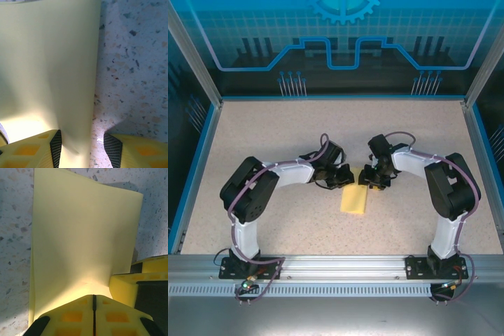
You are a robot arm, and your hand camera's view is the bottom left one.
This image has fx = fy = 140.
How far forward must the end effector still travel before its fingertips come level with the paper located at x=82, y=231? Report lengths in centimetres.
Roughly 2.8 cm.
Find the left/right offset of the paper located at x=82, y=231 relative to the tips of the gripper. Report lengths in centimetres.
0.9 cm to the left or so.
